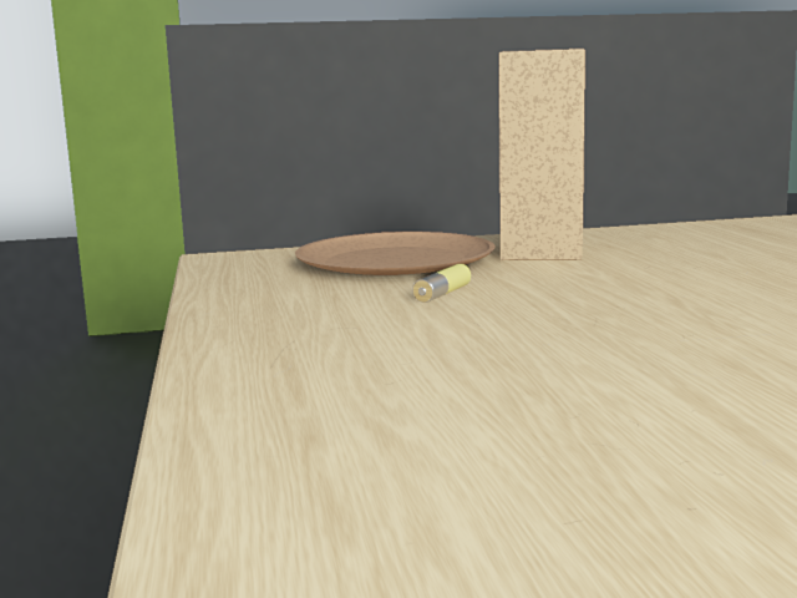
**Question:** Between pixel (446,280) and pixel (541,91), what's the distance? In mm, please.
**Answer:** 167 mm

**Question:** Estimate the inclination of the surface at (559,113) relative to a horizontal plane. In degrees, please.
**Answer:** 90°

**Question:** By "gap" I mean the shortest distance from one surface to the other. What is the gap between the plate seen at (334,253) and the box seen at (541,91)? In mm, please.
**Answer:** 4 mm

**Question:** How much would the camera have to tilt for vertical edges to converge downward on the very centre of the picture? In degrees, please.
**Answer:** 77°

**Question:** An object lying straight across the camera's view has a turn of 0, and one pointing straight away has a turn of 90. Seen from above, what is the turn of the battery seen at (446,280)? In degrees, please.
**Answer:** 59°

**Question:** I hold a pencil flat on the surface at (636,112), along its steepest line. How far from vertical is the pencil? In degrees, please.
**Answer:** 0°

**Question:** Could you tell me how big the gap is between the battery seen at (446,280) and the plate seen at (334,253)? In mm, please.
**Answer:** 16 mm

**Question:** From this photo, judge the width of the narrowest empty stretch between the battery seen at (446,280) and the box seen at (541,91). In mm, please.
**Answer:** 85 mm

